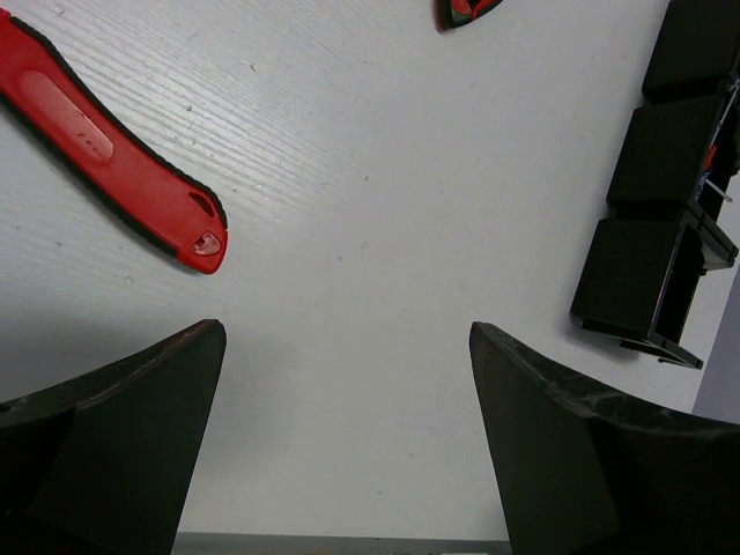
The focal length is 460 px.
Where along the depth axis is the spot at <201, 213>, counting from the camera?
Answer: About 0.227 m
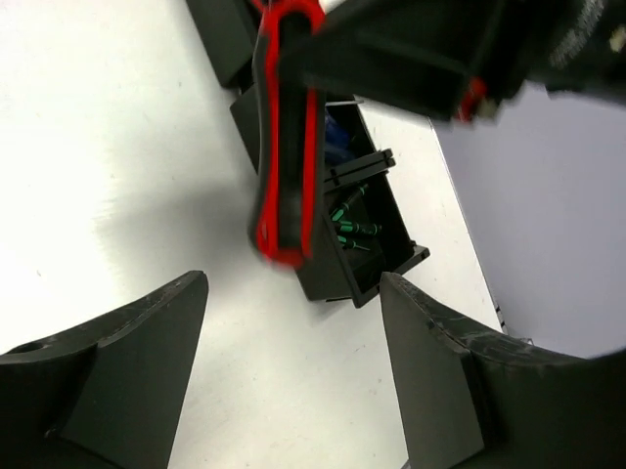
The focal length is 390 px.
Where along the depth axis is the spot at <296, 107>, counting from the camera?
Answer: About 0.176 m
